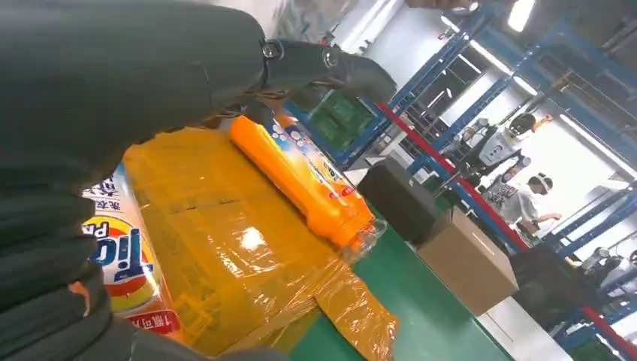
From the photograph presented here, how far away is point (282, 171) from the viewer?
1.693 ft

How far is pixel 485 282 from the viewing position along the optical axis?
781mm

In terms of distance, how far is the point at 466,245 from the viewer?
0.793 meters

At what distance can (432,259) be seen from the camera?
82.7 centimetres

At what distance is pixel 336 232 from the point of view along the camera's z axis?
1.662 feet

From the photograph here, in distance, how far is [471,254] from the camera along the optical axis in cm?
79.1

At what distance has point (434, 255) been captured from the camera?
0.825 meters

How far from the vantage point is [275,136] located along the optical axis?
0.539 metres

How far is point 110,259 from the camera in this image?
0.617 feet
